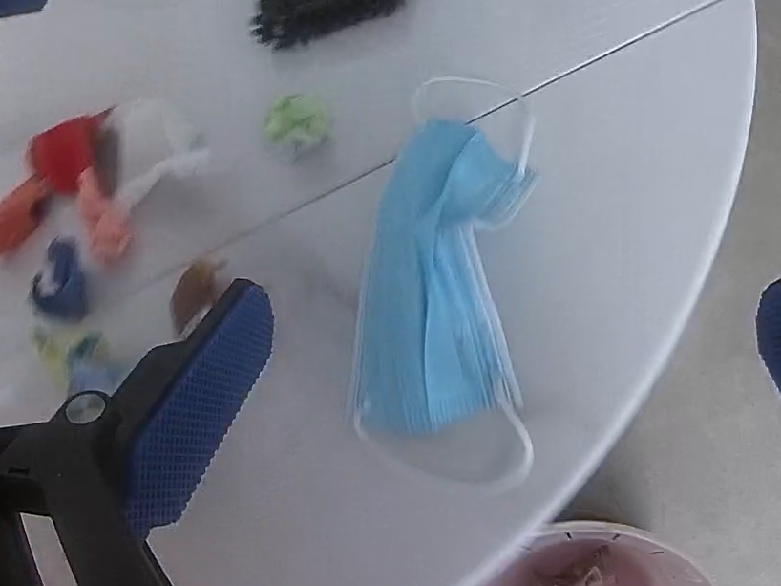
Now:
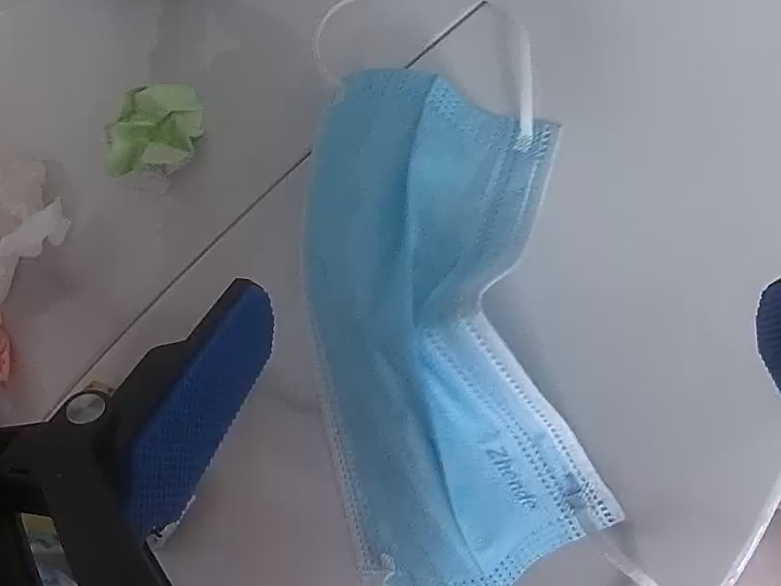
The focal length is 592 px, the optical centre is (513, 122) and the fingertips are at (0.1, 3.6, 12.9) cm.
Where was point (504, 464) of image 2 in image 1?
[460, 344]
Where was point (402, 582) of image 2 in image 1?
[375, 409]
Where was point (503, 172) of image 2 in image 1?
[502, 190]
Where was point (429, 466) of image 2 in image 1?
[416, 337]
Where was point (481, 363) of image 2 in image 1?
[463, 277]
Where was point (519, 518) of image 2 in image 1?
[459, 383]
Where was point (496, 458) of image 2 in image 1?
[456, 339]
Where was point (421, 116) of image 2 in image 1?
[465, 145]
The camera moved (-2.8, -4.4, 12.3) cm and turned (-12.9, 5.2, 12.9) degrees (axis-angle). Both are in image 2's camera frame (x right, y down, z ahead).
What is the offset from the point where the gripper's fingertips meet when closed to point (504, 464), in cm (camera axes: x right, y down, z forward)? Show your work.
Same point in image 1: (460, 344)
Lens distortion: too large to triangulate
Depth ~ 12.8 cm
Right of the camera ~ -0.2 cm
Down from the camera ~ 8.4 cm
From the fingertips = (right, down, depth) - fingertips = (-0.2, 8.4, 12.8) - (0.1, 3.6, 12.9) = (-0.3, 4.8, -0.1) cm
Between the fingers? no
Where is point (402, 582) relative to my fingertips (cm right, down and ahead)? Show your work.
Same point in image 1: (375, 409)
Lens distortion: too large to triangulate
Depth ~ 12.6 cm
Right of the camera ~ -3.1 cm
Down from the camera ~ 12.9 cm
From the fingertips = (right, down, depth) - fingertips = (-3.1, 12.9, 12.6) - (0.1, 3.6, 12.9) = (-3.2, 9.3, -0.3) cm
Between the fingers? no
